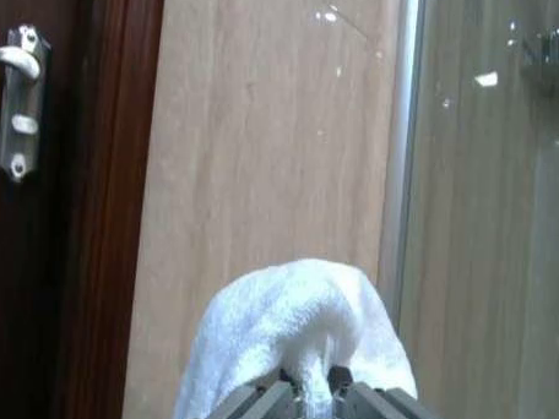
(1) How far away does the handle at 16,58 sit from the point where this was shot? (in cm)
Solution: 48.3
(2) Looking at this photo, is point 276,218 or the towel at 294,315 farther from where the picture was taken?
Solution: point 276,218
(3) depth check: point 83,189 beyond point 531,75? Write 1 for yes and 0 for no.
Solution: 0
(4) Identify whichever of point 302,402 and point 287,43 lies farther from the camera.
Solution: point 287,43
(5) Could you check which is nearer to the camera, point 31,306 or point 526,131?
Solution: point 31,306
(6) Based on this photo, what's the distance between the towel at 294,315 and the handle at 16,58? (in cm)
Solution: 46.6
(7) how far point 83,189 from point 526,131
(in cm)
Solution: 67.4
